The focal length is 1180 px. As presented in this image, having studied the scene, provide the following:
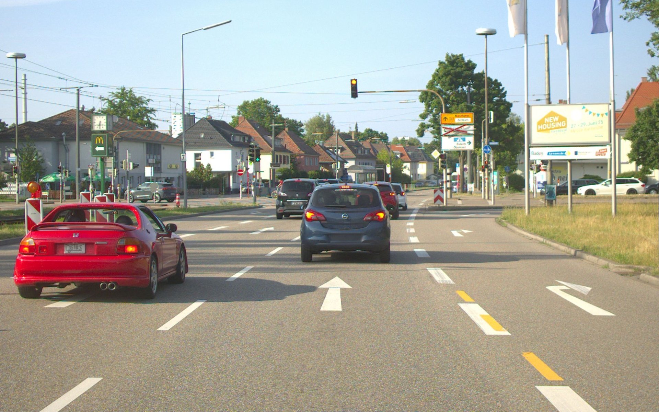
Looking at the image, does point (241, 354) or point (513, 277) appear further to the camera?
point (513, 277)

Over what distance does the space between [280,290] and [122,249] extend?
3041 millimetres

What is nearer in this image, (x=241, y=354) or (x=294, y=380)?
(x=294, y=380)

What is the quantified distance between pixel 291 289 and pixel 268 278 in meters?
1.60

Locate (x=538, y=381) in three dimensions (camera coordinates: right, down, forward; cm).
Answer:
(161, 137, 900)

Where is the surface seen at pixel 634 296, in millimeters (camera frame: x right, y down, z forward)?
(4192, 1282, 16026)

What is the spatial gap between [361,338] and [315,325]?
38.1 inches

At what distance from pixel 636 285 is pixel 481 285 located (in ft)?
8.15

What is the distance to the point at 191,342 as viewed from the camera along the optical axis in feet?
35.9

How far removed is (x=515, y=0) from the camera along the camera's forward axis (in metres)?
44.7

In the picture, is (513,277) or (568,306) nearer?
(568,306)

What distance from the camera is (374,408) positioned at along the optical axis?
7.90m

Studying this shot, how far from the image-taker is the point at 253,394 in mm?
8389

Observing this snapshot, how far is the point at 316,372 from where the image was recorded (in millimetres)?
9232

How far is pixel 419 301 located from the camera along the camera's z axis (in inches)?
594

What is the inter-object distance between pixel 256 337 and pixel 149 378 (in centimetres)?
250

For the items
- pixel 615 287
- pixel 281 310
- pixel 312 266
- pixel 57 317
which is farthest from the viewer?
pixel 312 266

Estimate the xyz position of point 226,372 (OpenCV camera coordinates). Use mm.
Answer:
(-807, 1349, 9370)

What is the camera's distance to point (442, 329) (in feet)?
40.0

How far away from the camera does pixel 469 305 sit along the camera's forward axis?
1457 cm

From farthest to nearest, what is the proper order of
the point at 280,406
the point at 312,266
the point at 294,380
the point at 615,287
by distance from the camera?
the point at 312,266
the point at 615,287
the point at 294,380
the point at 280,406

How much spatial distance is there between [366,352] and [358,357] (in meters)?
0.37

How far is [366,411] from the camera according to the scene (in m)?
7.85
